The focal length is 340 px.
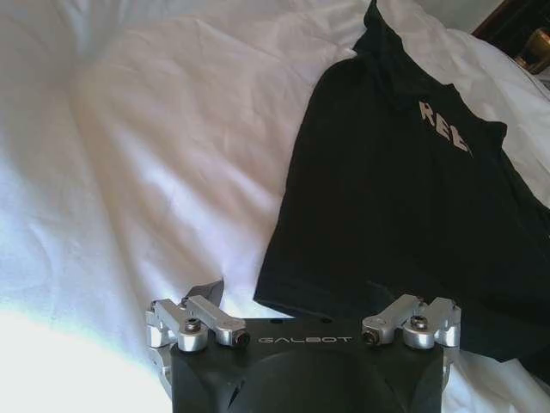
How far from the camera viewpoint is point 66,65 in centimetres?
23.6

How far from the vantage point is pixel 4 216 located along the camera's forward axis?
0.485 feet

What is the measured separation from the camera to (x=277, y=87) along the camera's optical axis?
358 mm

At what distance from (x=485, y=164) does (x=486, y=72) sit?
0.905 metres

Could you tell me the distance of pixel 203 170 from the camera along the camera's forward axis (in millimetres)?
252

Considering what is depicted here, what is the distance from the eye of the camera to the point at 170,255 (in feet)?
0.678

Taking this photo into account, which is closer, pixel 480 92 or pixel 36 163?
pixel 36 163

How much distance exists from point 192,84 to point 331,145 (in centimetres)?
14.4

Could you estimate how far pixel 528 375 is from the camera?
305 mm

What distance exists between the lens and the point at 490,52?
1.403 metres

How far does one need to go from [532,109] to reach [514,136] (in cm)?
36.8

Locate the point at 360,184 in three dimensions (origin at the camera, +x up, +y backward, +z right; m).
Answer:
(0.026, -0.336, 0.083)

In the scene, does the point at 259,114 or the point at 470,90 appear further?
the point at 470,90

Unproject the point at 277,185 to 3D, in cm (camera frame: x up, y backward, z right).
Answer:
(2.1, -28.0, 0.0)

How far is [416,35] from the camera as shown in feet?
3.111

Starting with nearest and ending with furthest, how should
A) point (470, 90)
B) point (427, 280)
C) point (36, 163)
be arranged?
point (36, 163)
point (427, 280)
point (470, 90)

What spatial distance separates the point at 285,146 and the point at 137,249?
0.170 metres

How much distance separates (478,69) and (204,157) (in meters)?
1.169

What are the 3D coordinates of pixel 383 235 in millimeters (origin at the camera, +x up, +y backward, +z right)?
(-22, -311, 98)

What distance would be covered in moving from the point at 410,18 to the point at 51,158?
1168 mm

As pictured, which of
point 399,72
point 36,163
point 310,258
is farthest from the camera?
point 399,72

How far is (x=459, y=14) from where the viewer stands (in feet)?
10.547

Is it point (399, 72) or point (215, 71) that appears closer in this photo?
point (215, 71)
